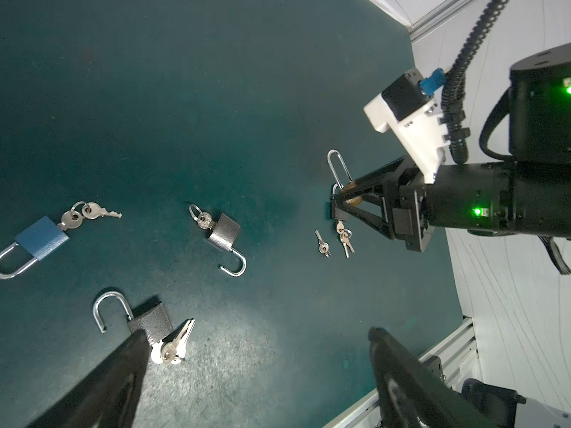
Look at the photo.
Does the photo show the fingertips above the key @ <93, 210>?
no

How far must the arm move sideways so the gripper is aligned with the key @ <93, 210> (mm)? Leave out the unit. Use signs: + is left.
144

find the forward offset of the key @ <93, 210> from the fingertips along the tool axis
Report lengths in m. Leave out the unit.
0.131

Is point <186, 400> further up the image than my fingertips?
no

